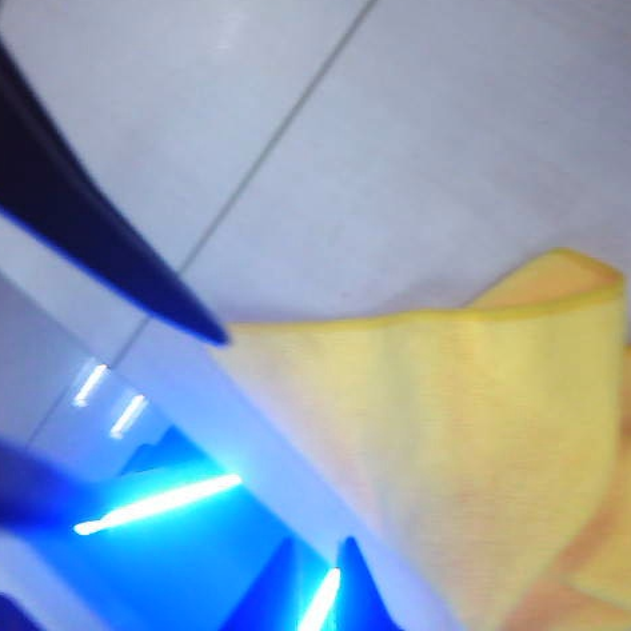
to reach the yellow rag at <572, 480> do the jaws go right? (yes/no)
yes

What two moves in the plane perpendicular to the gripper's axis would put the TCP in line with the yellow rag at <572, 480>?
right 0.084 meters; down 0.100 meters

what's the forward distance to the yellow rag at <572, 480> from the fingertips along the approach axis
0.107 meters

